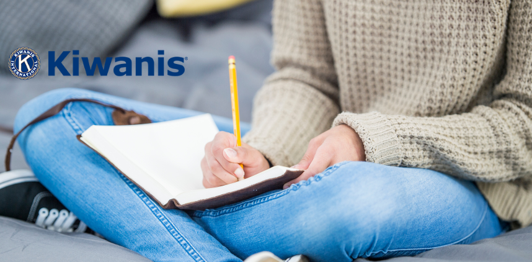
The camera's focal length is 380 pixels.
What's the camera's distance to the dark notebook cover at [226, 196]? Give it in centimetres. About 46.4cm.
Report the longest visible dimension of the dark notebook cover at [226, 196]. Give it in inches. About 10.8in.
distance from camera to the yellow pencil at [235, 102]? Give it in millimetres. About 531mm.
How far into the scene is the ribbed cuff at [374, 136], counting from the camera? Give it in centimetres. About 51.6cm.
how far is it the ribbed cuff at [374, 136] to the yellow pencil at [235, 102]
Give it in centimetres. About 19.5cm.
